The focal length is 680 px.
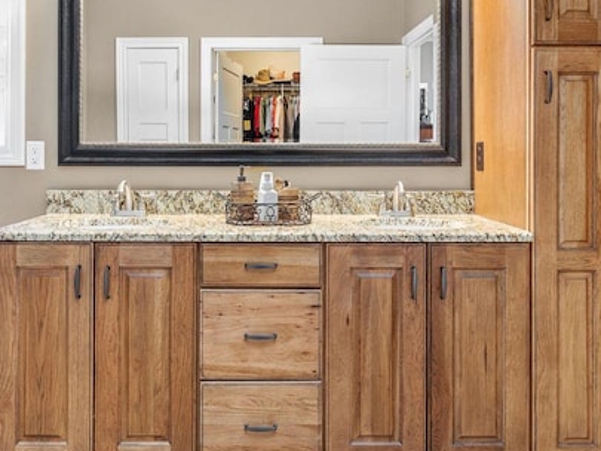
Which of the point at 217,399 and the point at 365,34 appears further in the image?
the point at 365,34

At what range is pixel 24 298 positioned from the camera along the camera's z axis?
211 centimetres

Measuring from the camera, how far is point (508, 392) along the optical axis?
86.1 inches

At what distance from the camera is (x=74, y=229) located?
216 centimetres

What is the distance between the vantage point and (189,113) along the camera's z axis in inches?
104

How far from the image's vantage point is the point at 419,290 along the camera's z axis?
2.16 meters

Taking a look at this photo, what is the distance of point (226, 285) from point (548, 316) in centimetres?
102

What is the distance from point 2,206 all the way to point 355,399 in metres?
1.57

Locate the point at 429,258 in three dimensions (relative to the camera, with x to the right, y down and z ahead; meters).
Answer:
(0.41, 0.10, 2.16)

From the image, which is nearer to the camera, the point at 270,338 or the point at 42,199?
the point at 270,338

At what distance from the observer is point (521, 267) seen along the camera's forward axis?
7.14ft

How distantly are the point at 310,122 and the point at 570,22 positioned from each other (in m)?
1.00

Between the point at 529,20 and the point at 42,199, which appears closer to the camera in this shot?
the point at 529,20

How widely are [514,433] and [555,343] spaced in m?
0.32

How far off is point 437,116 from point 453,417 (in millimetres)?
1162

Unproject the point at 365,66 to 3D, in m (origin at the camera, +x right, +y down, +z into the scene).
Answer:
(0.26, -0.63, 2.66)

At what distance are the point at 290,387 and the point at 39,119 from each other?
1.45 m

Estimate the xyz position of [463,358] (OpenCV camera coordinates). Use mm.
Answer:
(515, 419, 2182)

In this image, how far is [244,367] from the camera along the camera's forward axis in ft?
7.05

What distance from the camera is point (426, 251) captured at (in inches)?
84.9

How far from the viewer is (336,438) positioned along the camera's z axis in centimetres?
217
